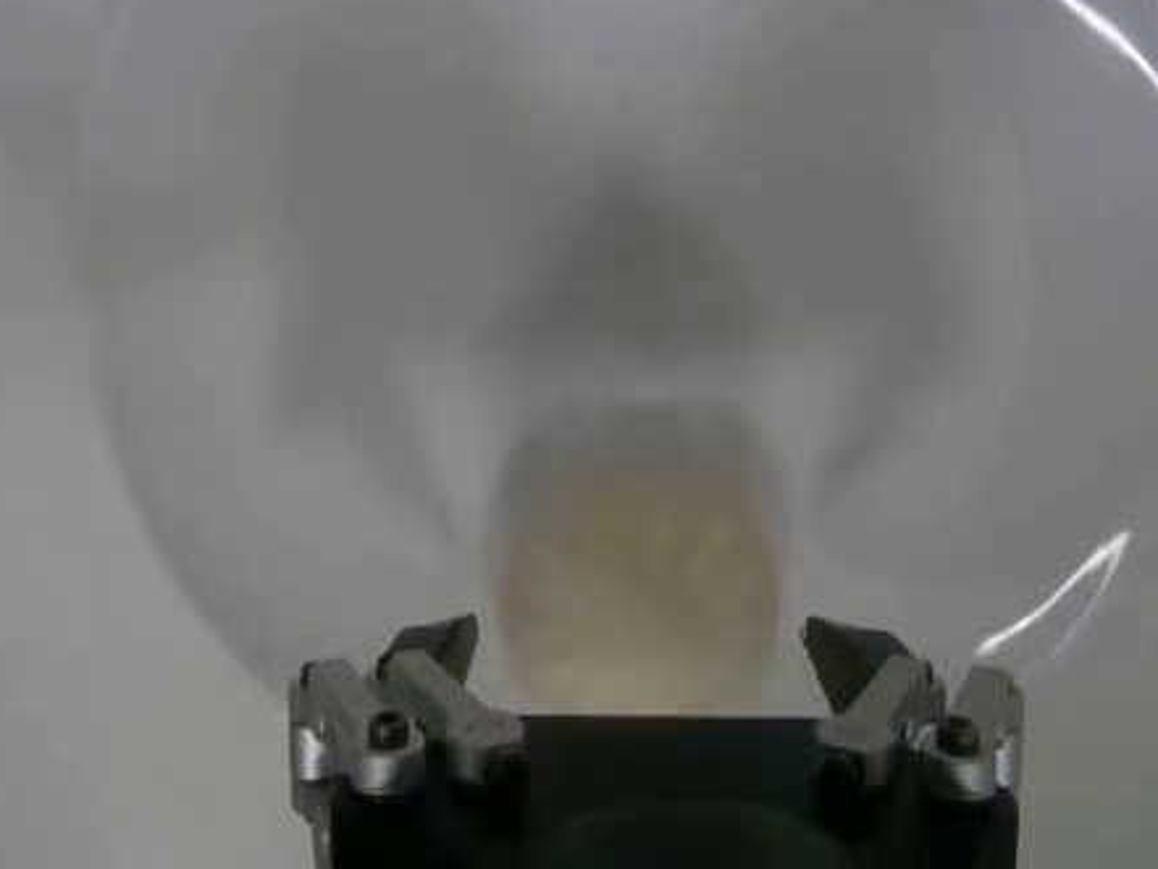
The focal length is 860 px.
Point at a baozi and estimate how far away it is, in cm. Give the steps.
Location: (634, 563)
Endpoints: (500, 581), (773, 581)
Span in pixels = 773 - 500 = 273 px
Actual span ≈ 8.6 cm
Depth = focal length * actual span / span in pixels = 860 * 8.6 / 273 = 27.1 cm
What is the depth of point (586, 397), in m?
0.259
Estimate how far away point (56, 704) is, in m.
0.254
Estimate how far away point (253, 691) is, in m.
0.261
